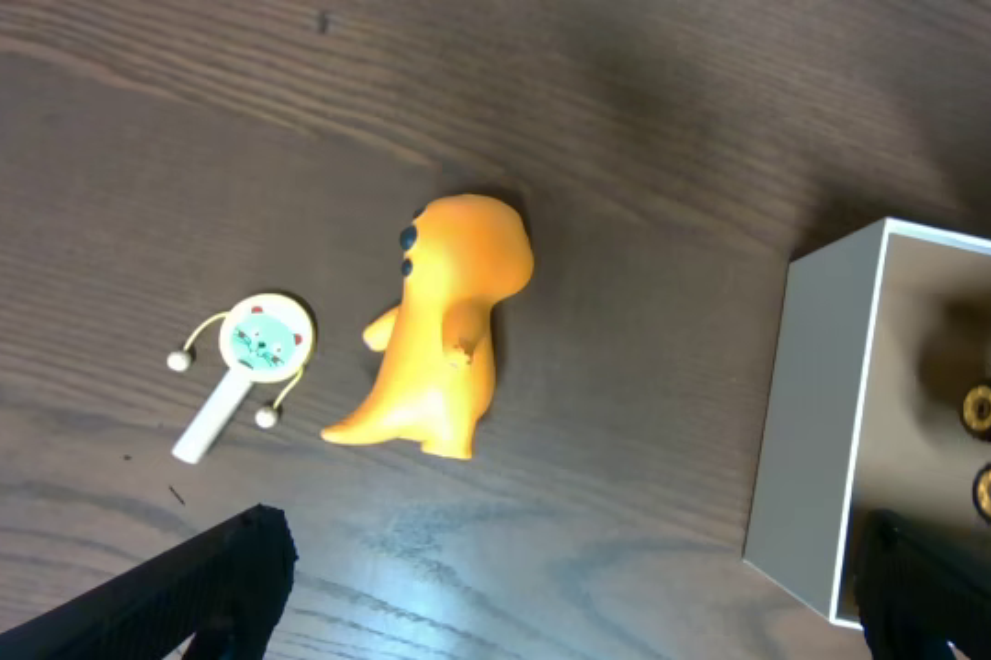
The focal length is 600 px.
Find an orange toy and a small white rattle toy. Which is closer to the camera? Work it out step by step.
Orange toy: at (468, 264), depth ≈ 29.8 cm
Small white rattle toy: at (268, 327), depth ≈ 33.6 cm
Compare the depths: 29.8 < 33.6
Closer: orange toy
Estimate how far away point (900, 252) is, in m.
0.30
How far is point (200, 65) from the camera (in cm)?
35.6
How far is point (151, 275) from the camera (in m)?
0.34
